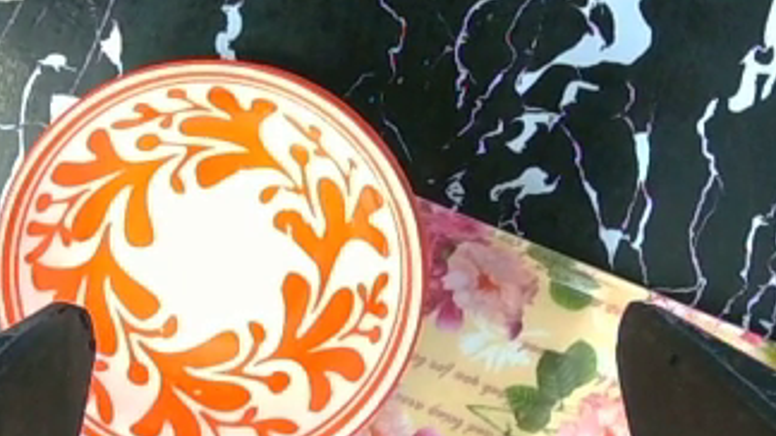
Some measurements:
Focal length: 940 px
Say whether the arm needs to shift left or right to align with the orange-patterned bowl near (211,271). Tell me briefly. -> The lateral correction needed for the orange-patterned bowl near (211,271) is to the left.
I need the approach-axis distance from the fingertips to the orange-patterned bowl near (211,271). Tell me briefly. -> The approach depth from the fingertips to the orange-patterned bowl near (211,271) is about 9 cm.
